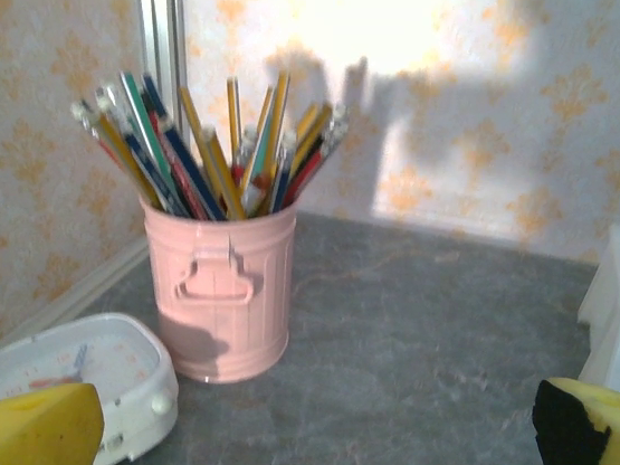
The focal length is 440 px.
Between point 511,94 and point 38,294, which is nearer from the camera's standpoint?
point 38,294

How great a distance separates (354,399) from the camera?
0.275 metres

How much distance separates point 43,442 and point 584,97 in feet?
1.624

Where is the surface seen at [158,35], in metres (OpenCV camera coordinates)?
(-0.160, -0.207, 0.463)

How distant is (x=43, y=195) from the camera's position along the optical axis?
0.373m

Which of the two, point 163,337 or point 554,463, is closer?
point 554,463

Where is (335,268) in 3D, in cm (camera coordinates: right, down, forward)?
(2.4, 3.4, 41.4)

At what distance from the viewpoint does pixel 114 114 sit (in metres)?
0.207

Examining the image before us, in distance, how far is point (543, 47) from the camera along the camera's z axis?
0.413 meters

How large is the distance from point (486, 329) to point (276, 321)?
176 millimetres

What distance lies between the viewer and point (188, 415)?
0.256 metres

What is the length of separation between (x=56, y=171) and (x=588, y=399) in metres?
0.417

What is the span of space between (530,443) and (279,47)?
421mm

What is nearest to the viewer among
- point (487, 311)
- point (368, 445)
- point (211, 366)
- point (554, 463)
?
point (554, 463)

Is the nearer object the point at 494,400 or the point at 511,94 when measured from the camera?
the point at 494,400

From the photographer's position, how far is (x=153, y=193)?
236mm

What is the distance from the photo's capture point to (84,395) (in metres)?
0.089

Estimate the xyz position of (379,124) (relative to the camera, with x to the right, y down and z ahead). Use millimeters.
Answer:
(76, -117, 482)

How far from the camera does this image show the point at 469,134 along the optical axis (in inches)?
18.24

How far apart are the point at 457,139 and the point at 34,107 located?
39.5 centimetres

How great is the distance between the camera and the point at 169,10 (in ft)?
1.495

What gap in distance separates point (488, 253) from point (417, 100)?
0.581ft

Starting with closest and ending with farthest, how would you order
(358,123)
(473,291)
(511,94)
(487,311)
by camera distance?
(487,311) < (473,291) < (511,94) < (358,123)
